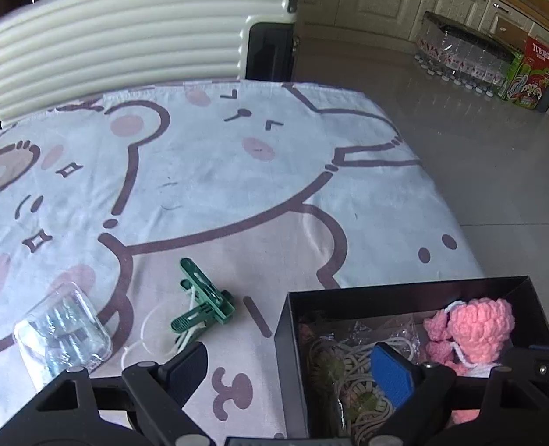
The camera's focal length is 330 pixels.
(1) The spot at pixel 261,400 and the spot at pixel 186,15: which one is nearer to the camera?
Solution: the spot at pixel 261,400
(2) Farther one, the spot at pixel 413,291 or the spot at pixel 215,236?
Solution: the spot at pixel 215,236
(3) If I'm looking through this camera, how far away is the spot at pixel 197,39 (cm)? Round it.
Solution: 38cm
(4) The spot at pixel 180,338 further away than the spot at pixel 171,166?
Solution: no
